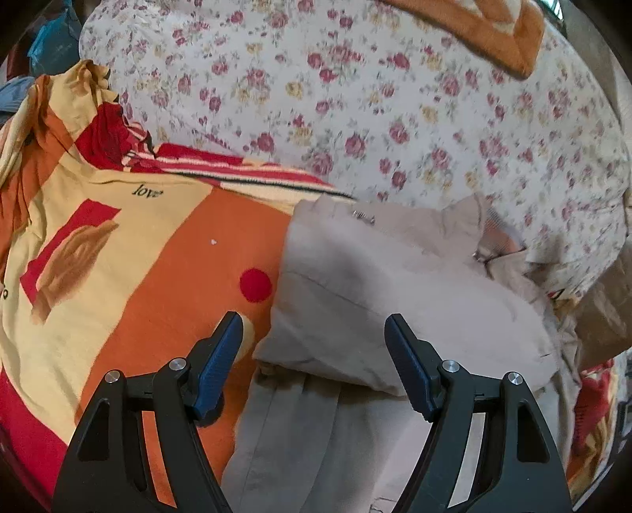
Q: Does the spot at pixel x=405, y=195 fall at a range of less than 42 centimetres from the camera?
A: yes
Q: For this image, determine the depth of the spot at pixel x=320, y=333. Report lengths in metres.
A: 0.154 metres
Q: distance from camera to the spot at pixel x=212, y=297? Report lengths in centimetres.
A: 18.0 centimetres
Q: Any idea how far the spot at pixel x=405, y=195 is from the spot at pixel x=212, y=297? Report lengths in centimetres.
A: 25.5 centimetres
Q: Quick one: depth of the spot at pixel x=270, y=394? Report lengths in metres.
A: 0.132 metres
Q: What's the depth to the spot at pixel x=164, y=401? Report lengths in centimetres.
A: 5.4 centimetres
